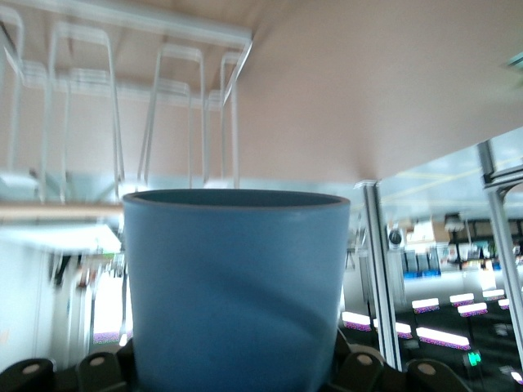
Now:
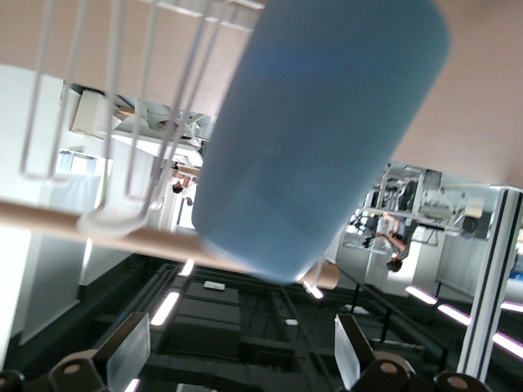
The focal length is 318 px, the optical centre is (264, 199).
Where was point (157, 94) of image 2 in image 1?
[88, 162]
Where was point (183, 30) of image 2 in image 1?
[123, 104]
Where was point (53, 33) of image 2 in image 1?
[10, 122]
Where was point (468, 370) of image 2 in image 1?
[384, 324]
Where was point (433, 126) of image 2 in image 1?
[295, 143]
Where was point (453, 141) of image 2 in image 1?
[312, 152]
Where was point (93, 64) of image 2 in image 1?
[35, 144]
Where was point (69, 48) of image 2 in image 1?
[18, 132]
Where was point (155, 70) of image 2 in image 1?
[93, 139]
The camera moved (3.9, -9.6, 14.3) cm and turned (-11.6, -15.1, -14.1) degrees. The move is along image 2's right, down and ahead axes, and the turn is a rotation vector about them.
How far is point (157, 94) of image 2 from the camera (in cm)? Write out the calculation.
Match in image 1: (88, 162)
Lens distortion: small
Without the rotation = (88, 162) rotated by (11.6, 15.1, 14.1) degrees = (199, 71)
Disparity in x = 199 - 157 = 42 px
Pixels from centre = 199 - 264 = -65 px
Depth = (focal length * move right - pixels from centre * move ahead) / disparity = (318 * 3.9 - (-65) * 14.3) / 42 = (1240.2 - (-929.5)) / 42 = 2169.7 / 42 = 51.7 cm
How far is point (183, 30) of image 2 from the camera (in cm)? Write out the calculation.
Match in image 1: (123, 104)
Lens distortion: small
Without the rotation = (123, 104) rotated by (11.6, 15.1, 14.1) degrees = (241, 15)
Disparity in x = 241 - 183 = 58 px
Pixels from centre = 241 - 264 = -23 px
Depth = (focal length * move right - pixels from centre * move ahead) / disparity = (318 * 3.9 - (-23) * 14.3) / 58 = (1240.2 - (-328.9)) / 58 = 1569.1 / 58 = 27.1 cm
